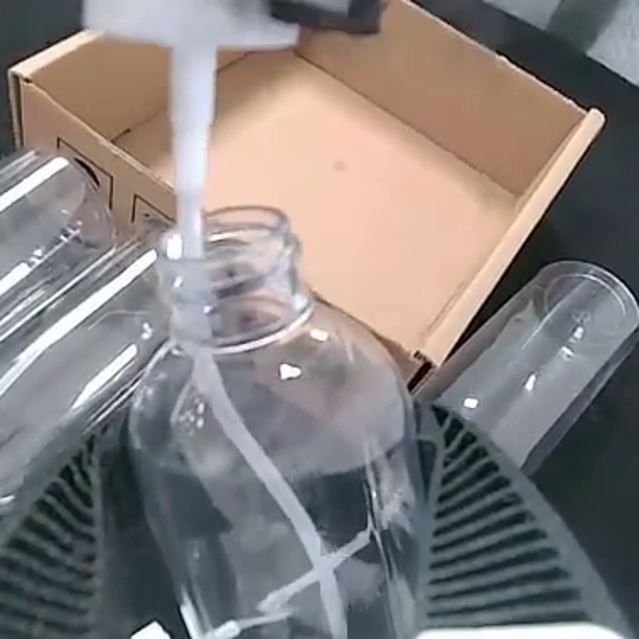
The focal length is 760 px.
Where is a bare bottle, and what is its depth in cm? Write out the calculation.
Pixel: (540, 349)
Opposite edges: (492, 316), (592, 399)
Apparent size = sqrt((592 - 492)^2 + (399 - 316)^2) = 130 px
True size ≈ 4.0 cm
Distance = focal length * true size / apparent size = 760 * 4.0 / 130 = 23.4 cm
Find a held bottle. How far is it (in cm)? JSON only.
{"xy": [270, 415], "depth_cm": 10.0}
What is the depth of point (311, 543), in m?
0.107
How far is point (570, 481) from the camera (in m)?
0.257
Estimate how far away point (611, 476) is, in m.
0.262
